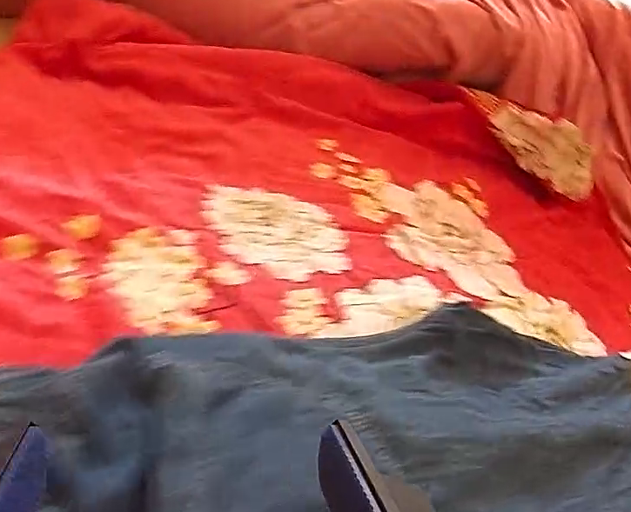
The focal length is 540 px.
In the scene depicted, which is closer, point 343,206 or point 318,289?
point 318,289

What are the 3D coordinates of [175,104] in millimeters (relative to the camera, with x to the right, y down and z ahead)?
(-132, -151, 502)

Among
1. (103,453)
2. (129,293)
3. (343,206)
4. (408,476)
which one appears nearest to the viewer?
(103,453)

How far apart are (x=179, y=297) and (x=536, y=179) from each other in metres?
0.533

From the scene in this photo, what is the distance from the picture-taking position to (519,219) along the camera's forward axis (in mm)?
602

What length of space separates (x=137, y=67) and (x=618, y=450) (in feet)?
1.794

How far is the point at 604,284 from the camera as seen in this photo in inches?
22.34

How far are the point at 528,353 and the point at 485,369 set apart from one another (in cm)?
5.8

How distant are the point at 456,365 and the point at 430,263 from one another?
12.7cm

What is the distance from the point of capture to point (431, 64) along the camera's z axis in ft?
2.165

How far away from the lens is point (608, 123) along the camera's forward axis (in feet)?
2.371

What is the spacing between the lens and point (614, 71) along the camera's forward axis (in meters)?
0.705

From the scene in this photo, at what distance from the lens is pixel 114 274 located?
0.991 ft

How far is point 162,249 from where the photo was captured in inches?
13.18

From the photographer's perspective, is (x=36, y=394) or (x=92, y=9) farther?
(x=92, y=9)

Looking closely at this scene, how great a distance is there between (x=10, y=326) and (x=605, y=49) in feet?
2.817

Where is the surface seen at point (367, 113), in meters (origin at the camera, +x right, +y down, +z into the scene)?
(0.066, -0.167, 0.618)

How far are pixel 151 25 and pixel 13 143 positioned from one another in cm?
26.2

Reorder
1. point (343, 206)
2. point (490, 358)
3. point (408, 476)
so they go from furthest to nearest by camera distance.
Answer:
point (343, 206) > point (490, 358) > point (408, 476)

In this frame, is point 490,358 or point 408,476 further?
point 490,358

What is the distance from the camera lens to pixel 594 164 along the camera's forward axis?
2.362 ft

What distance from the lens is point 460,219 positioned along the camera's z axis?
1.761ft

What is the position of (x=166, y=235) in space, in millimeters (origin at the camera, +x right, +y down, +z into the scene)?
(-98, -14, 346)
